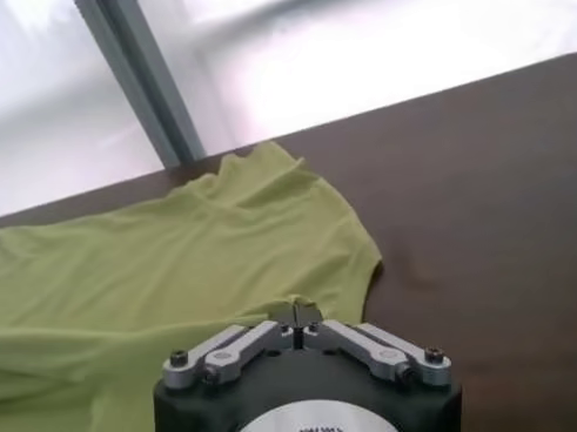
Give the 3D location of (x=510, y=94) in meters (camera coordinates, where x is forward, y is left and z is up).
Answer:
(0.558, -0.314, 0.172)

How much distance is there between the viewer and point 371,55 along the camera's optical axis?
67.8cm

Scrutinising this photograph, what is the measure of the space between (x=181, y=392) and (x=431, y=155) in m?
0.422

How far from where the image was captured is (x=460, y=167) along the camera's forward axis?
1.437 feet

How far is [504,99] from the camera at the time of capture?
21.61 inches

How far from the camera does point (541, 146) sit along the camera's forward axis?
427mm

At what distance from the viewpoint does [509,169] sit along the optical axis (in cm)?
40.6

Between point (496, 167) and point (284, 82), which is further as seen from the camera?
point (284, 82)

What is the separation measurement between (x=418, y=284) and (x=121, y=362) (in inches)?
9.41

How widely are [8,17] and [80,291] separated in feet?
1.767

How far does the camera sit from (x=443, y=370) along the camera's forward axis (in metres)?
0.143

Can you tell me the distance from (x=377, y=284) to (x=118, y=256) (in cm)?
31.8

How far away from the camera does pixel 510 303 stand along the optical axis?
0.887 ft

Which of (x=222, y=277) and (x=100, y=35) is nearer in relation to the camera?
(x=222, y=277)

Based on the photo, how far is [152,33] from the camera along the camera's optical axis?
67.7cm

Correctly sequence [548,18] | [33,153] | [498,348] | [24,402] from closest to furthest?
[498,348]
[24,402]
[548,18]
[33,153]

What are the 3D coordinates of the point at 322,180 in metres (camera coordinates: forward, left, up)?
(0.471, -0.040, 0.043)

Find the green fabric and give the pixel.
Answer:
(156, 283)
